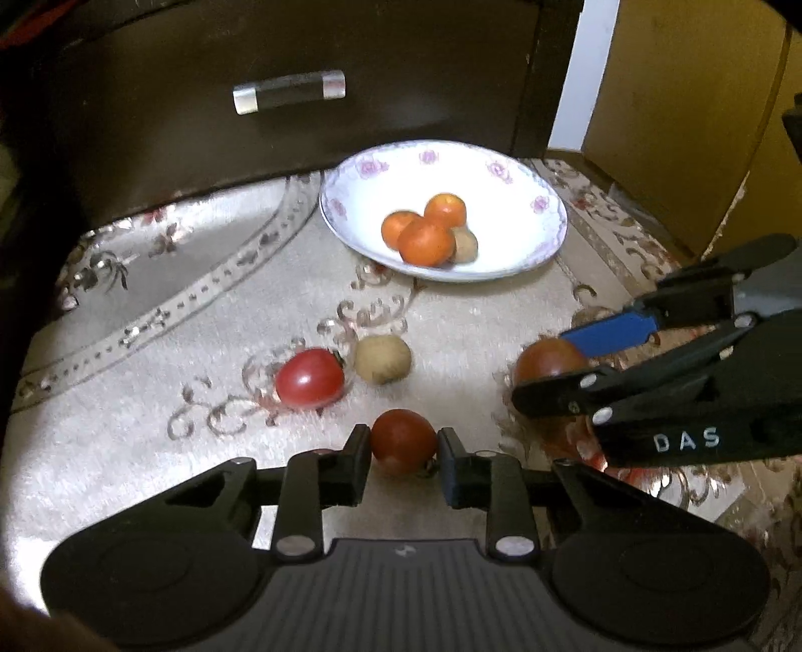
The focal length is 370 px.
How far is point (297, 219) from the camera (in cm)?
27.6
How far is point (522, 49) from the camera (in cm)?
25.2
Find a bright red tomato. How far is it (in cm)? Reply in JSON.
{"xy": [310, 381], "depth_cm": 17.1}
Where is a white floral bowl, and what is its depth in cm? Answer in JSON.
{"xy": [516, 213], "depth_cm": 27.6}
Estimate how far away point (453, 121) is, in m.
0.307
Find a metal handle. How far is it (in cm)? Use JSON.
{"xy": [324, 85], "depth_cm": 23.3}
